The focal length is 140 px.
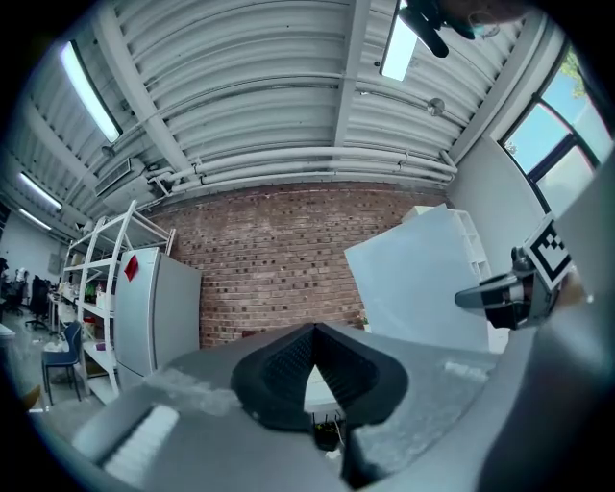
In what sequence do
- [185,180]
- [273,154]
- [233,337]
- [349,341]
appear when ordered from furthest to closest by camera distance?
[185,180] > [273,154] > [233,337] > [349,341]

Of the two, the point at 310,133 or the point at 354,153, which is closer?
the point at 354,153

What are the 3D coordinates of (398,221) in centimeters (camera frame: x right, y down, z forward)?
(98.9, -30.8, 147.7)

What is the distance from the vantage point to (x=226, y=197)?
1.545 meters

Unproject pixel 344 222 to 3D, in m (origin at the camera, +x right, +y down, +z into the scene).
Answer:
(0.347, -0.269, 1.447)

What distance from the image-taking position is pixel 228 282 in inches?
47.12

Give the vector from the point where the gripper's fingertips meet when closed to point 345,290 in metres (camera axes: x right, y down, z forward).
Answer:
(0.293, 0.311, 1.097)

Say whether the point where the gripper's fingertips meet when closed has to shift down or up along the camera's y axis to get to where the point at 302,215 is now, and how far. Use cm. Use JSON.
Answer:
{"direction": "up", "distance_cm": 39.3}

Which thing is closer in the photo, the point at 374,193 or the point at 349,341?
the point at 349,341

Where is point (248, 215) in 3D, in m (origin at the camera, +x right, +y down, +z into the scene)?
(-0.663, -0.352, 1.451)

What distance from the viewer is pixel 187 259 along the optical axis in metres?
1.254

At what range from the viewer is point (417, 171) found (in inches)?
56.47

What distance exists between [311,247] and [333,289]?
43.1 cm

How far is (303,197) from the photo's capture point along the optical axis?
61.13 inches

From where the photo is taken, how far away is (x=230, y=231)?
4.541 ft

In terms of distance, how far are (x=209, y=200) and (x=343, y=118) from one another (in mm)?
1730

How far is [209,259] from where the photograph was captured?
1.266 m

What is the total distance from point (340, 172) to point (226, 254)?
1.495 m

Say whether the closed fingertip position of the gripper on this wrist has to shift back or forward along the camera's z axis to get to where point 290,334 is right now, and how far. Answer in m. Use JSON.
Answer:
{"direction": "back", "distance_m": 0.028}

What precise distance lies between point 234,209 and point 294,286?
1.071 metres

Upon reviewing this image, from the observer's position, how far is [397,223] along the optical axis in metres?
1.468

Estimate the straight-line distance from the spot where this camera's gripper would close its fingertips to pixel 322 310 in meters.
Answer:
1.135

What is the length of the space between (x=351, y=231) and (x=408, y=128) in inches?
61.18

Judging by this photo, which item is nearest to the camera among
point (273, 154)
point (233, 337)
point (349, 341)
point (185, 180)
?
point (349, 341)

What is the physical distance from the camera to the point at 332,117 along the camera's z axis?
1.224 m

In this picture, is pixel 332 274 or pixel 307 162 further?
pixel 307 162

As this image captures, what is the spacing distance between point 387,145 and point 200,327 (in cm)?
287.4
